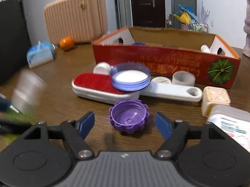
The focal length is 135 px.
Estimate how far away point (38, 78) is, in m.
0.340
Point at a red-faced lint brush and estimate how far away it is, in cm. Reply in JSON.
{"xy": [99, 86], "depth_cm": 22.4}
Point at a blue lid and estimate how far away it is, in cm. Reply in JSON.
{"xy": [130, 76], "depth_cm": 22.1}
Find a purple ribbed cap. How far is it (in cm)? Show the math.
Position in the image: (128, 116)
Edge pixels: (109, 117), (149, 116)
Size in pixels = sqrt((149 - 109)**2 + (117 - 116)**2) = 40 px
Actual size ~ 5.3 cm
Distance from the camera = focal length * actual size / size in pixels = 135 * 5.3 / 40 = 17.9 cm
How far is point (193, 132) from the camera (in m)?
0.088
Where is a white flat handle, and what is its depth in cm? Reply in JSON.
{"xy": [172, 92], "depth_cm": 20.7}
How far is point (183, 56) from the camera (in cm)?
23.4
